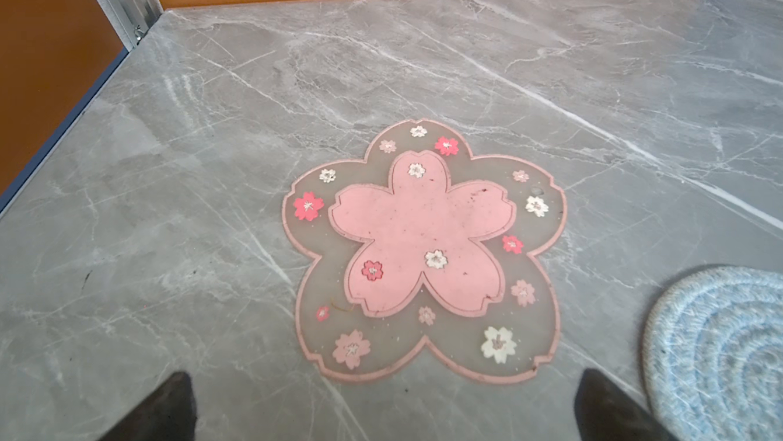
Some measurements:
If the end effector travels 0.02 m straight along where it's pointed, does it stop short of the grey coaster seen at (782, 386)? yes
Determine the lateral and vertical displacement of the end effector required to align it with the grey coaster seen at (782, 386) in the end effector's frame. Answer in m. right 0.150 m / down 0.048 m
